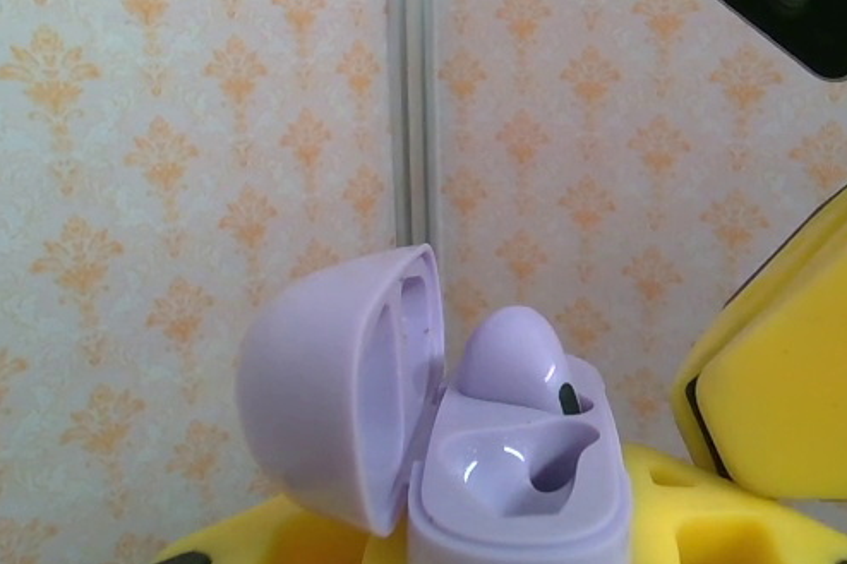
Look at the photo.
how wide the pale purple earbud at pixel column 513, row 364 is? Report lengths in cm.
1.2
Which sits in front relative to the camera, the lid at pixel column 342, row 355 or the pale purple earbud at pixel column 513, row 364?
lid
